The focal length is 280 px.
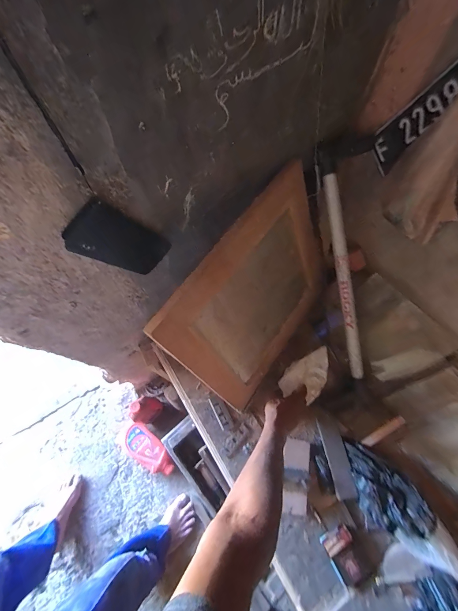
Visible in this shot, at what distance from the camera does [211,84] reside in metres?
0.346

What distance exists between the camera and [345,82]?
0.449 meters

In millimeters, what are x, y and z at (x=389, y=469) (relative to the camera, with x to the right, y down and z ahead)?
(364, 372, 632)

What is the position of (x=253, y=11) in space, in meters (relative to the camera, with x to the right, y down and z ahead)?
(0.027, -0.323, 0.306)

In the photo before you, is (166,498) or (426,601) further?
(166,498)

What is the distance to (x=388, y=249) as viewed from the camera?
0.616 metres

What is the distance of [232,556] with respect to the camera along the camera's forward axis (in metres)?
0.301

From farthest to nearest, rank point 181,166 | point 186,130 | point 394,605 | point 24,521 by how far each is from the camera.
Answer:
point 24,521, point 394,605, point 181,166, point 186,130

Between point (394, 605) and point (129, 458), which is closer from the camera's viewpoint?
point (394, 605)

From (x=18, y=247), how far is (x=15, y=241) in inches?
0.47

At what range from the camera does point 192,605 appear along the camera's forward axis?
23.6 cm

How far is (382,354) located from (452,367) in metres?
0.135

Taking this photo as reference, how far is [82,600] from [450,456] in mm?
802

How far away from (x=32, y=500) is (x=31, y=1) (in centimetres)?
140.4

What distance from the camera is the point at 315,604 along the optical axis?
1.856 feet

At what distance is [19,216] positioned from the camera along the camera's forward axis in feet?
1.135

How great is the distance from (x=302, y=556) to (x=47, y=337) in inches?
27.80

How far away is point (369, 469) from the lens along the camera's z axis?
2.039 feet

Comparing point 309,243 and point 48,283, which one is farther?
point 309,243

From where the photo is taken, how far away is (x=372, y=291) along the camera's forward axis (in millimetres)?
672

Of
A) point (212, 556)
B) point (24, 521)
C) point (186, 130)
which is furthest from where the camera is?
point (24, 521)

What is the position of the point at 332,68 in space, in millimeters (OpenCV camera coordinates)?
(156, -360, 423)

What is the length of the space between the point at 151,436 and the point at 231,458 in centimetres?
52.5
